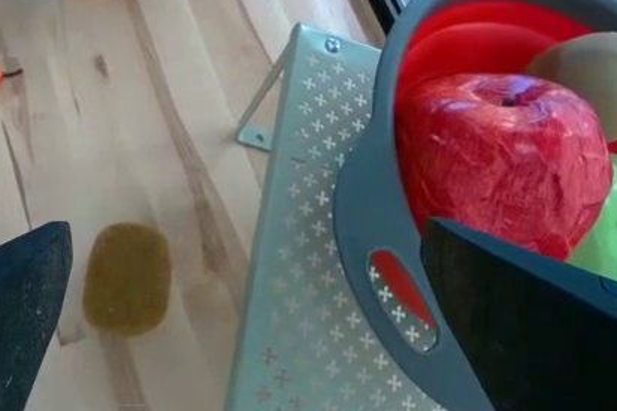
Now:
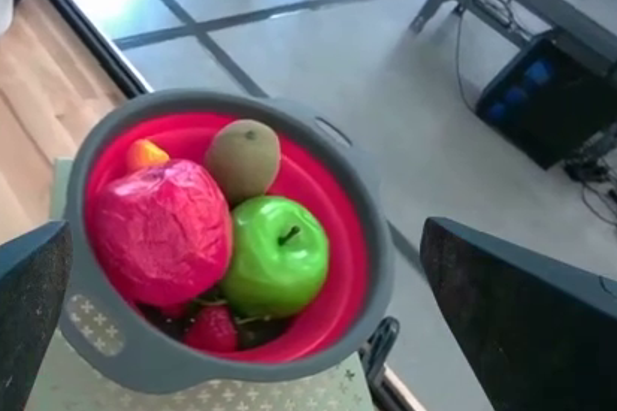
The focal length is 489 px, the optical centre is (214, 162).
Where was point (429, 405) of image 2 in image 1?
hidden
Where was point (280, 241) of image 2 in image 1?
out of view
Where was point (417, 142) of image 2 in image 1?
hidden
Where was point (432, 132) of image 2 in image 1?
out of view
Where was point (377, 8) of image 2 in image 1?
out of view
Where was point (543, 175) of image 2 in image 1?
out of view
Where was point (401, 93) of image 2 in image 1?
out of view
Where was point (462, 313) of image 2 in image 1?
on the gripper
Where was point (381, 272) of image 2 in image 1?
out of view
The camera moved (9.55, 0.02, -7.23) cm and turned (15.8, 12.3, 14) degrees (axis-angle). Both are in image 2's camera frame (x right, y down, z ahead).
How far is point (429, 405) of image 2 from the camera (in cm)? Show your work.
Same point in image 1: hidden, so can't triangulate
Depth ≈ 143.8 cm
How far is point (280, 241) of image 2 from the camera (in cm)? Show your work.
Same point in image 1: out of view, so can't triangulate
Depth ≈ 29.6 cm
